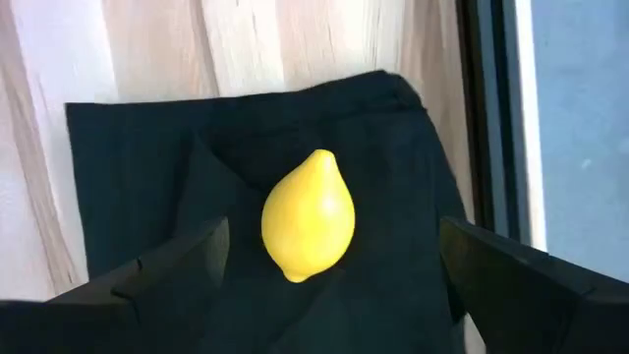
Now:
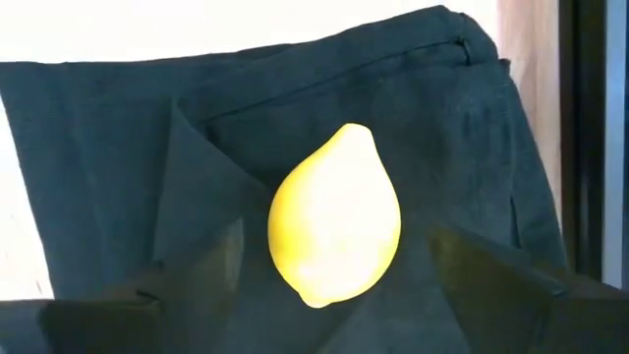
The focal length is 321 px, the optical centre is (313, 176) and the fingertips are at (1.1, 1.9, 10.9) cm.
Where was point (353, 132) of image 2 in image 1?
[321, 155]
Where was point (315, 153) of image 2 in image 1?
[296, 169]
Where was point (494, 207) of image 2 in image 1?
[422, 207]
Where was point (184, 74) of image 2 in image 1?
[203, 112]
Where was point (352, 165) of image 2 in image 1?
[321, 177]
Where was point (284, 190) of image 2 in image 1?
[274, 193]
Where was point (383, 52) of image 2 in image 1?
[344, 100]
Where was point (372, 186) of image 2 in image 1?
[335, 192]
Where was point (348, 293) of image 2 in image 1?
[317, 269]
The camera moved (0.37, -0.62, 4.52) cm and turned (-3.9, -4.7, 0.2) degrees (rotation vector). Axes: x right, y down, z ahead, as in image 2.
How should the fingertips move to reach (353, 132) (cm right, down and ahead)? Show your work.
Match in image 1: (321, 155)
Lens distortion: small
Without the rotation = (321, 155) rotated by (3.9, 4.7, -0.2) degrees = (348, 133)
Shift in x = 348 - 353 = -5 px, too small to triangulate
Depth ~ 9.9 cm
Right of the camera = (x - centre x) * depth / focal length = (353 - 313) * 9.9 / 321 = 1.2 cm
Down from the camera = (y - centre y) * depth / focal length = (132 - 176) * 9.9 / 321 = -1.4 cm
From the fingertips = (right, down, depth) - fingertips = (1.2, -1.4, 9.9) - (1.1, 1.9, 10.9) = (0.1, -3.3, -1.0) cm
Would closing now pinch that exact spot? no
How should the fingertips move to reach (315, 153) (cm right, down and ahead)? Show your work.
Match in image 1: (296, 169)
Lens distortion: small
Without the rotation = (296, 169) rotated by (3.9, 4.7, -0.2) degrees = (322, 147)
Shift in x = 322 - 315 = 7 px, too small to triangulate
Depth ~ 10.0 cm
Right of the camera = (x - centre x) * depth / focal length = (315 - 313) * 10.0 / 321 = 0.1 cm
Down from the camera = (y - centre y) * depth / focal length = (153 - 176) * 10.0 / 321 = -0.7 cm
From the fingertips = (right, down, depth) - fingertips = (0.1, -0.7, 10.0) - (1.1, 1.9, 10.9) = (-1.0, -2.6, -0.9) cm
Would closing now pinch that exact spot? no
